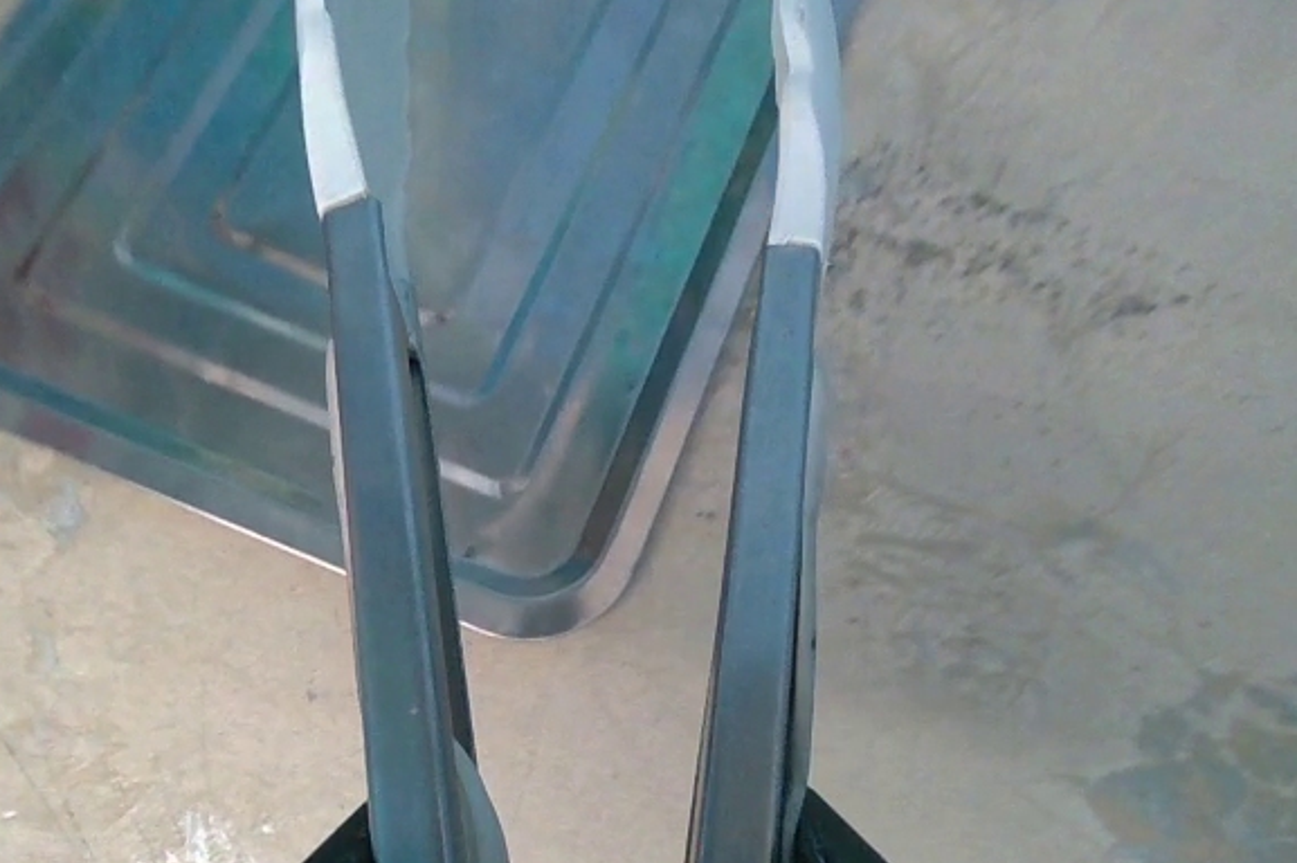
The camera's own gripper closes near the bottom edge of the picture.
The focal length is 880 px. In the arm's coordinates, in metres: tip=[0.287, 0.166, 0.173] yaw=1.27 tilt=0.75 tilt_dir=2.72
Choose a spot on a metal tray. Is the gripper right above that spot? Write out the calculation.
Metal tray: at (91, 261)
Spot straight below the gripper: (533, 791)
Error right in the picture ~ -0.146 m
Error up in the picture ~ 0.165 m
Picture right, in the arm's axes = (cos(yaw), sin(yaw)) = (cos(1.27), sin(1.27)) = (0.296, 0.955)
Picture up, in the arm's axes = (-sin(yaw), cos(yaw)) = (-0.955, 0.296)
Move = error right * picture right + error up * picture up = -0.146 * (0.296, 0.955) + 0.165 * (-0.955, 0.296) = (-0.201, -0.091) m
Goal = tip + move = (0.287, 0.166) + (-0.201, -0.091) = (0.086, 0.075) m
Distance to move = sqrt((-0.201)**2 + (-0.091)**2) = 0.221 m
Lined up (within 0.02 m)? 0.221 >= 0.02, so no
